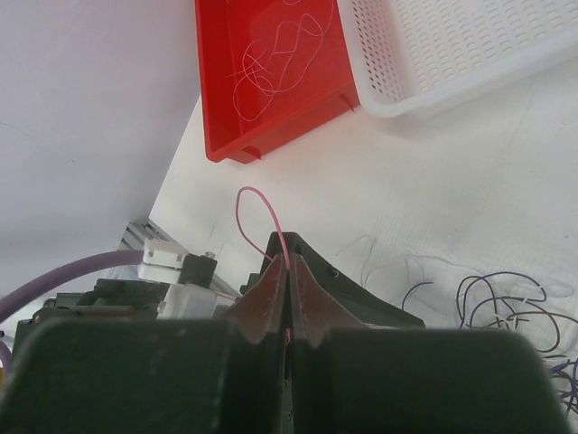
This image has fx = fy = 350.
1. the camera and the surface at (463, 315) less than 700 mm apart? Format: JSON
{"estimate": true}
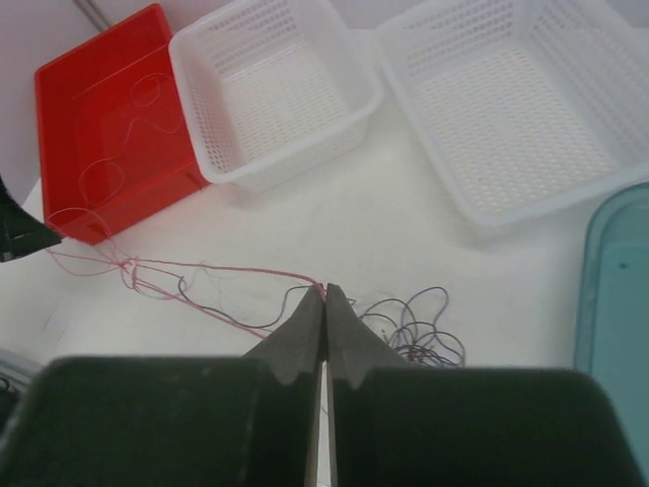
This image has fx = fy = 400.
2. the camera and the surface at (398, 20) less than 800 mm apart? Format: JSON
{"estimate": true}
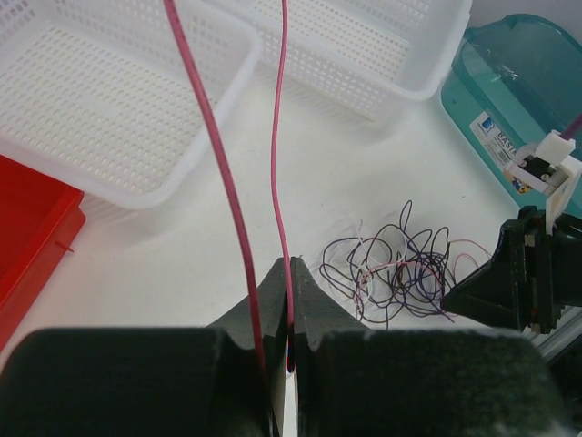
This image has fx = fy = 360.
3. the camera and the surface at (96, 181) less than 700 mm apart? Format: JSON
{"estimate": true}
